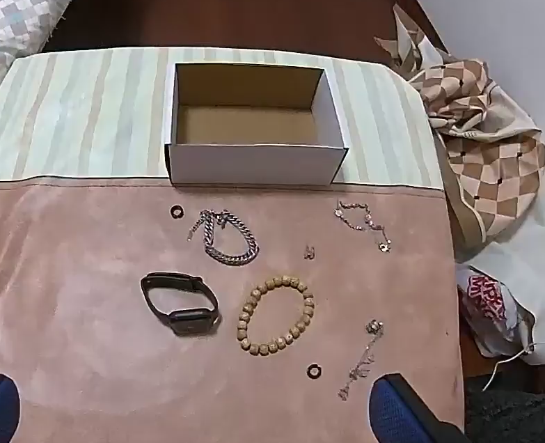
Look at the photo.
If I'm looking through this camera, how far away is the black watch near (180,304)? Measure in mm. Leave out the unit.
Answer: 391
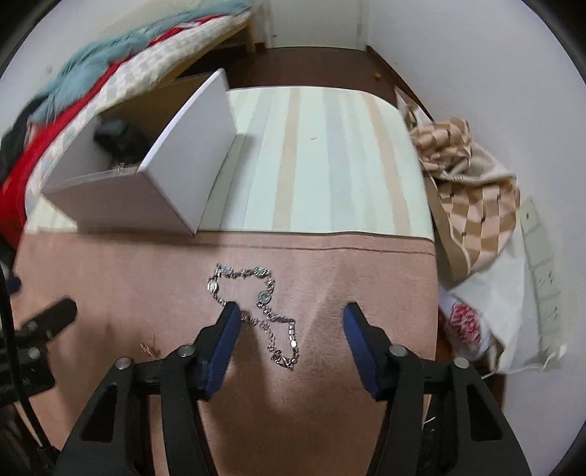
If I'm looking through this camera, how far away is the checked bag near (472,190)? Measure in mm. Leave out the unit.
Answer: 422
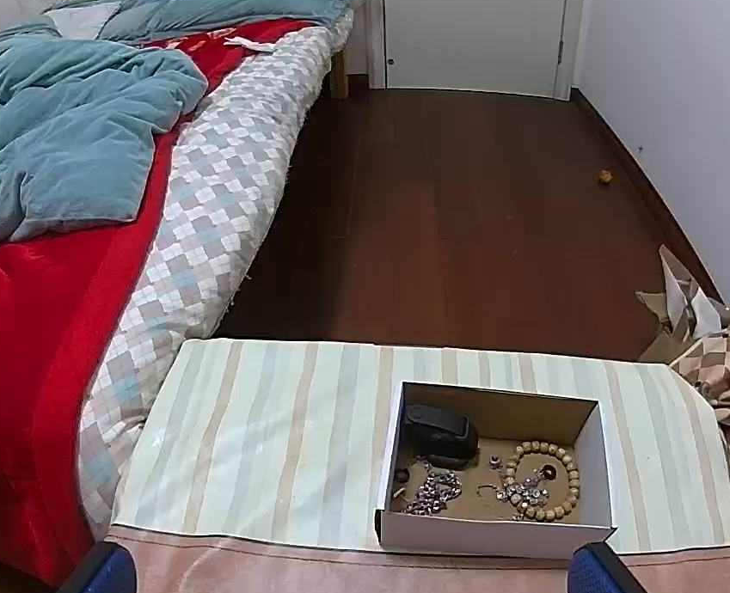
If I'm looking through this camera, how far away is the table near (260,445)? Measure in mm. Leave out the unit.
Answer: 465
